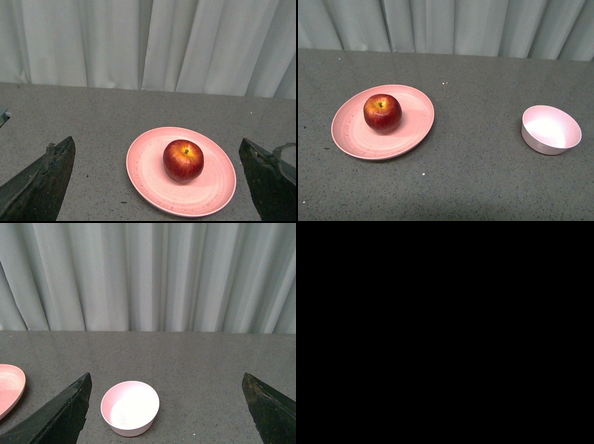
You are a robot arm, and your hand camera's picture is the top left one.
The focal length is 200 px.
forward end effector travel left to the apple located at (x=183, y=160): 0.19 meters
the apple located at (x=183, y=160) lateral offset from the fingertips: right: 0.08 meters
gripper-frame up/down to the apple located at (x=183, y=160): down: 0.20 meters
